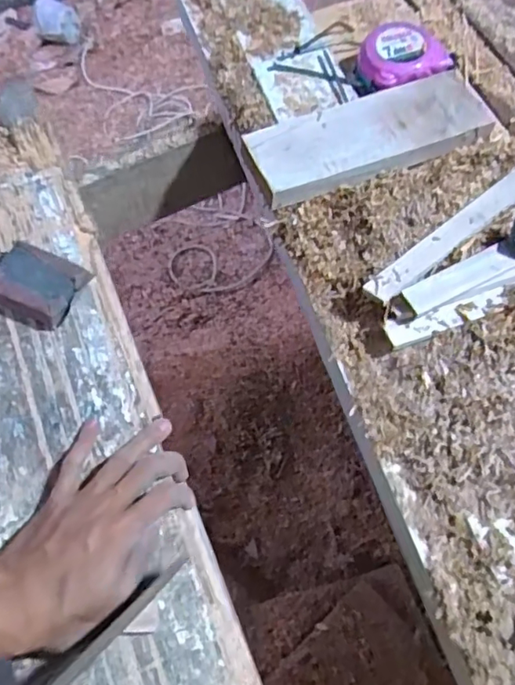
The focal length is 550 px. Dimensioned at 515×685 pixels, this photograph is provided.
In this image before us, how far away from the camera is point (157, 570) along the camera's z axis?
36.7cm

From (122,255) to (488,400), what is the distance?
36.42 inches

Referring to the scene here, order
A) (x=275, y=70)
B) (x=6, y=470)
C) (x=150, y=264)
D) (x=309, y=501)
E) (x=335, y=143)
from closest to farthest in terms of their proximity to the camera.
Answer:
(x=6, y=470), (x=335, y=143), (x=275, y=70), (x=309, y=501), (x=150, y=264)

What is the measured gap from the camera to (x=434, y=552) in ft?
1.27

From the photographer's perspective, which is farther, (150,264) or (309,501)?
(150,264)

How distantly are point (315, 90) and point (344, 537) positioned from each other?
570 millimetres

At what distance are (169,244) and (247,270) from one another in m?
0.19

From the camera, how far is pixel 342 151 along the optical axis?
0.50m

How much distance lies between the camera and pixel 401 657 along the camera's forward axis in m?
0.66

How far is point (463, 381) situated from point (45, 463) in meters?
0.32

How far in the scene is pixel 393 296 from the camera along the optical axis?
439mm

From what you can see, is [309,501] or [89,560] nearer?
[89,560]

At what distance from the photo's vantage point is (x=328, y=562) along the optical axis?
752mm

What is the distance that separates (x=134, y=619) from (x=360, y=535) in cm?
47.8

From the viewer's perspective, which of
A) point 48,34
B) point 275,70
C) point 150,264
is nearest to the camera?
point 275,70

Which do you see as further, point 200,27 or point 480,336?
point 200,27

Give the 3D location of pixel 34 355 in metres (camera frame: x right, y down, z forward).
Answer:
(-0.179, 0.011, 0.439)

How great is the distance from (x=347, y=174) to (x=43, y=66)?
4.820 feet

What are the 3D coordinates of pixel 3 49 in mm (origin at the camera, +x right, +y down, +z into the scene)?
(-779, -899, 1658)

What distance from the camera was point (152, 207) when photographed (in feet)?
2.21

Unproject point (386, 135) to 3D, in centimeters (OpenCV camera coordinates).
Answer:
(11.7, -18.9, 50.5)

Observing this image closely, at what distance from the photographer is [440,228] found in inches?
18.54

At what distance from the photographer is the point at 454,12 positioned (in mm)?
623
